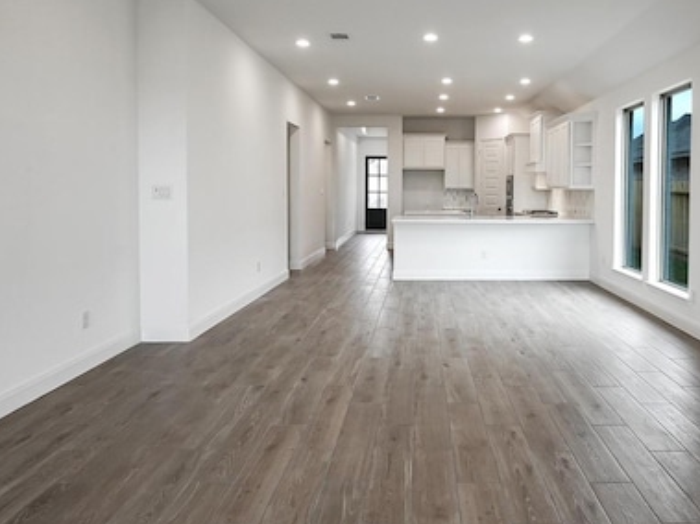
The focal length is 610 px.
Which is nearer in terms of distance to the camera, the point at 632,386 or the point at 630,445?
the point at 630,445

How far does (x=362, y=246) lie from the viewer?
13193mm

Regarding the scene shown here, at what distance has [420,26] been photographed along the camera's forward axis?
5.61 m

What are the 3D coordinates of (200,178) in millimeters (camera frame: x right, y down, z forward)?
(-1213, -695, 5241)

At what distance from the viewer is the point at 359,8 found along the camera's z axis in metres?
5.10

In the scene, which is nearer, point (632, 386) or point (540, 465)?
point (540, 465)

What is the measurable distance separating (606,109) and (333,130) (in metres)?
6.05

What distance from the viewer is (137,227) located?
4.93 metres

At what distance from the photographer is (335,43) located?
6327 mm

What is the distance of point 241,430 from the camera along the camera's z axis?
10.2 feet

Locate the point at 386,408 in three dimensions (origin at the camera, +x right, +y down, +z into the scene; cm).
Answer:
(21, 81, 334)

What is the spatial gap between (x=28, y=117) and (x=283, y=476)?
2.49 meters

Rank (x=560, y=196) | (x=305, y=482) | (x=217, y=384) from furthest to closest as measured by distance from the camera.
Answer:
(x=560, y=196)
(x=217, y=384)
(x=305, y=482)

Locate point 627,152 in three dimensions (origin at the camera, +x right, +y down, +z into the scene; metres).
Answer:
(3.30, -1.31, 6.90)

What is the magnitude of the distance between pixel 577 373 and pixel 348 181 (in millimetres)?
12247

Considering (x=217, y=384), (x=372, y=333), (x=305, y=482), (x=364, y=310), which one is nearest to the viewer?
(x=305, y=482)

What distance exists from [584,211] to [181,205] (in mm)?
5709

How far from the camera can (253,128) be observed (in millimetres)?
6774

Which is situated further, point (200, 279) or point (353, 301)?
point (353, 301)

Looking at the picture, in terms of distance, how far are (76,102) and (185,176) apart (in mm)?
996

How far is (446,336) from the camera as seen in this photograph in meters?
5.00

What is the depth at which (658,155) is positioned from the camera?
5.88 meters

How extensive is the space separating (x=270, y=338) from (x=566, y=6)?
3.65m
